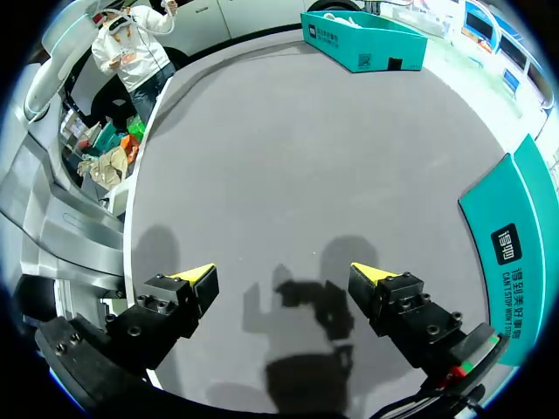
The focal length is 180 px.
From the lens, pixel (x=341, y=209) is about 24.4 centimetres away.
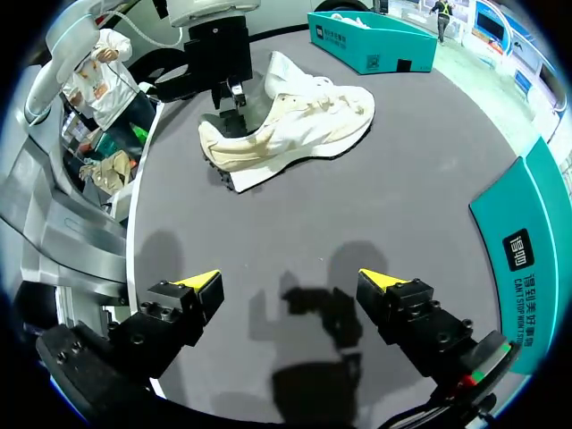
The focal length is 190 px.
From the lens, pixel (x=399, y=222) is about 22.5 centimetres away.
